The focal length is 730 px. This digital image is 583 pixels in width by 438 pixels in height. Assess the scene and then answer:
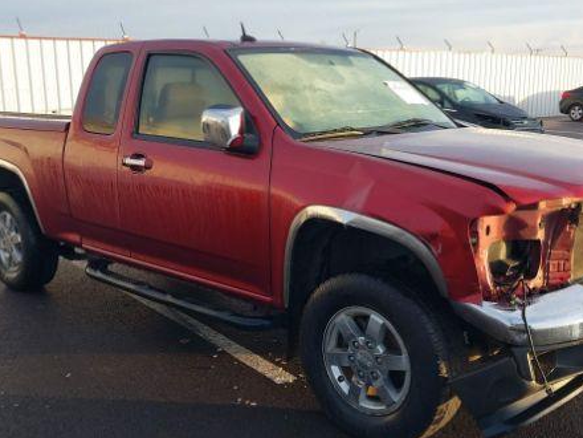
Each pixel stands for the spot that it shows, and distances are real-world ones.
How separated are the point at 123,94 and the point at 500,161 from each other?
2488 millimetres

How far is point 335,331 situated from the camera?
350cm

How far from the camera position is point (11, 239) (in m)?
5.93

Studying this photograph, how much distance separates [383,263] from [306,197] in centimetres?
49

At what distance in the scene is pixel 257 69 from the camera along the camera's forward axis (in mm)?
4070

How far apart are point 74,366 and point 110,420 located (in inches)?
31.8

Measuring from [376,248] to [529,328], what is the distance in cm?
94

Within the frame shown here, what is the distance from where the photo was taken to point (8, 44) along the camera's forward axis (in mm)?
16944

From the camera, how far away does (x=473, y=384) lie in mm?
2953

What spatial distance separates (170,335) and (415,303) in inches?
91.7

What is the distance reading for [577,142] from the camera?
13.2ft

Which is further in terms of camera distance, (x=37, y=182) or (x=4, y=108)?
(x=4, y=108)

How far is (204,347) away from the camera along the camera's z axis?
476cm

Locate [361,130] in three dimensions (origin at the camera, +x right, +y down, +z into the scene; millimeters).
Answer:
(377, -477, 3955)

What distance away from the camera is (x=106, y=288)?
6.17 metres

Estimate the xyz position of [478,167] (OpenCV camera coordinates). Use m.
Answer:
(0.82, -0.22, 3.18)

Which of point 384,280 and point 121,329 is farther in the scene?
point 121,329

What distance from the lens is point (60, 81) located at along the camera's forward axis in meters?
17.7

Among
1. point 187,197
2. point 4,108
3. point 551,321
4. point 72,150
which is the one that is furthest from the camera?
point 4,108

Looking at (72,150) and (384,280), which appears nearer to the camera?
(384,280)

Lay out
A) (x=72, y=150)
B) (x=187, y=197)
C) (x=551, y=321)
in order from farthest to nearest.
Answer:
(x=72, y=150) > (x=187, y=197) > (x=551, y=321)

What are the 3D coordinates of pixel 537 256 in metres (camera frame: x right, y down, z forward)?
(1.05, 0.16, 3.08)

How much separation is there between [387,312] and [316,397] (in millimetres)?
812
